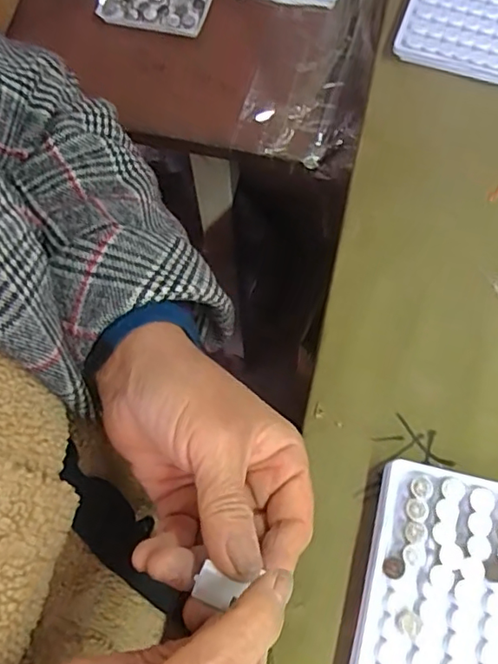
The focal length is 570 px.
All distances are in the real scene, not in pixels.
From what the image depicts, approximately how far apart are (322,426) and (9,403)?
0.546 ft

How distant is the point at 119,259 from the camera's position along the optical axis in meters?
0.282

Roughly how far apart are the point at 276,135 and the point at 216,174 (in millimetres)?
144

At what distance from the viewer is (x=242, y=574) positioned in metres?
0.208

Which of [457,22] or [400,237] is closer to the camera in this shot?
[400,237]

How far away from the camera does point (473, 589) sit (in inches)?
10.65

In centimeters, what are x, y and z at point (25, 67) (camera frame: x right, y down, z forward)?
(-12.6, -14.9, 33.2)

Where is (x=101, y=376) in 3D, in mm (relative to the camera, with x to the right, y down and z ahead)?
(-72, 22, 275)

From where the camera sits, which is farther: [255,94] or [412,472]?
[255,94]

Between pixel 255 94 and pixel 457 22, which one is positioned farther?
pixel 255 94

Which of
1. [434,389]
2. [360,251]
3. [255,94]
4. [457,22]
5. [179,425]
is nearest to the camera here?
[179,425]

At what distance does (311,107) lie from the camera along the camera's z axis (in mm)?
466

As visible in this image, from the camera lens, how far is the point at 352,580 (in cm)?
29.2

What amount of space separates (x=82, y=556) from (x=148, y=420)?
0.119m

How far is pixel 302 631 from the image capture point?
28.1 centimetres

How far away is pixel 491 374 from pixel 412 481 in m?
0.086

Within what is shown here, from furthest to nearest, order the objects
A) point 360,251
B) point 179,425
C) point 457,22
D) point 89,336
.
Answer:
point 457,22 → point 360,251 → point 89,336 → point 179,425

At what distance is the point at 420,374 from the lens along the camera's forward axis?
333 millimetres

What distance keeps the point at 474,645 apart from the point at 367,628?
52 mm

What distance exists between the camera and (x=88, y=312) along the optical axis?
276 mm

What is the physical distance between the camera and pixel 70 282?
281mm

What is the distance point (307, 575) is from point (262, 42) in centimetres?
42.6

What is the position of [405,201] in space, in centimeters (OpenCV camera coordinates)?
(10.3, -8.5, 37.7)
